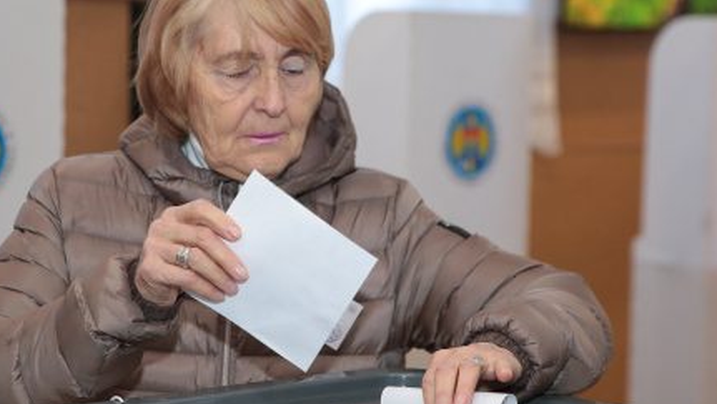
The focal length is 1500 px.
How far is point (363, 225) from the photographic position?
1.80 meters

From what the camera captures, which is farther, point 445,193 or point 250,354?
point 445,193

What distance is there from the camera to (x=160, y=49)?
1754mm

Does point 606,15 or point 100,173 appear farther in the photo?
point 606,15

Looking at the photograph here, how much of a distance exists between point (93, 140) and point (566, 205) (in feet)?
6.73

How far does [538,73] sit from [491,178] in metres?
1.53

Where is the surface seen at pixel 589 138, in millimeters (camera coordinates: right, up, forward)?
(835, 228, 5463)

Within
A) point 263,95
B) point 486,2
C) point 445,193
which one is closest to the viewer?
point 263,95

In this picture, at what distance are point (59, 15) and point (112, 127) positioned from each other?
1223 millimetres

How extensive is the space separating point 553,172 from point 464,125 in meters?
1.85

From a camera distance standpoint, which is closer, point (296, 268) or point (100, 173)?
point (296, 268)

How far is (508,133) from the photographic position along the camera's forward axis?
371cm

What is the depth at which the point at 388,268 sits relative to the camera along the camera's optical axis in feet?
5.89

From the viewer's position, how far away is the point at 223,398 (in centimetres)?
133

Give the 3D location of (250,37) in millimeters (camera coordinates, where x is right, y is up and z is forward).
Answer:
(-121, 184, 1680)

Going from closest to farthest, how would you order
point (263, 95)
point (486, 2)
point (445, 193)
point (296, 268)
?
point (296, 268) → point (263, 95) → point (445, 193) → point (486, 2)

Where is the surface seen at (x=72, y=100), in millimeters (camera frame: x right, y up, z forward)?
(-750, 266, 3922)

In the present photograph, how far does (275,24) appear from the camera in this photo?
5.48ft

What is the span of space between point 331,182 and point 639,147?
3964 mm

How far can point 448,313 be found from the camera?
1796 millimetres

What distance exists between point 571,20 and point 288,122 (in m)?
3.56

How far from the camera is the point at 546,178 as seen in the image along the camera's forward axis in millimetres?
5351

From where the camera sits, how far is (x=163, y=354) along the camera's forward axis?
168cm
